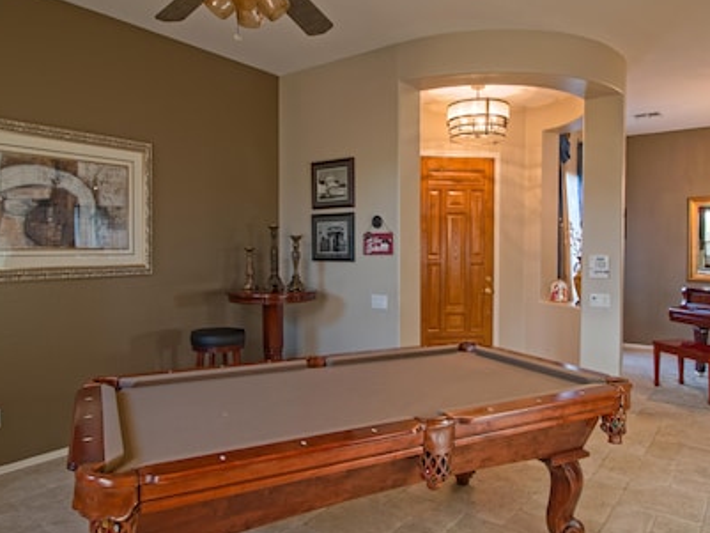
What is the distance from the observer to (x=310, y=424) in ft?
5.80

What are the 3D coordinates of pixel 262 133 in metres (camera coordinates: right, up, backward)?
(-0.84, 1.22, -4.84)

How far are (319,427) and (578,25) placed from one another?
351 centimetres

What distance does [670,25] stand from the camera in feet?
12.2

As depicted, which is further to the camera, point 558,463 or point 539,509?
point 539,509

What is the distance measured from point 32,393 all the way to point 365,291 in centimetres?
245

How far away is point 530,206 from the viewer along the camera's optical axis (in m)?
5.93

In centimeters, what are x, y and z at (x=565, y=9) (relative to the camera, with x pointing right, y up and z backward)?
(144, 175, -351)

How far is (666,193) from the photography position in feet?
22.7

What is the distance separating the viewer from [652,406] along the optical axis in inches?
178

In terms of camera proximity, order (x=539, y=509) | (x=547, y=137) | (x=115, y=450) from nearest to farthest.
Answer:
(x=115, y=450) < (x=539, y=509) < (x=547, y=137)

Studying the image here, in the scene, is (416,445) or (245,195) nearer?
(416,445)

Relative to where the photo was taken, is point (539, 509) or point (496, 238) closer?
point (539, 509)

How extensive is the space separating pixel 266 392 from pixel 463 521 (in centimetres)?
129

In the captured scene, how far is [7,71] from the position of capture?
10.7 feet

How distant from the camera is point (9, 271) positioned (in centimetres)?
330

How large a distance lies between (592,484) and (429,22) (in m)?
3.23

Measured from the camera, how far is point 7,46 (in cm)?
327

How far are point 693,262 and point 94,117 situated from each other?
22.9 feet

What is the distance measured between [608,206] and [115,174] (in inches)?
155

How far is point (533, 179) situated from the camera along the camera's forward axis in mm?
5890

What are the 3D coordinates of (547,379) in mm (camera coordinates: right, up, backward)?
(888, -520, -2369)

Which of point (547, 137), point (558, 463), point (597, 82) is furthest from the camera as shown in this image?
point (547, 137)
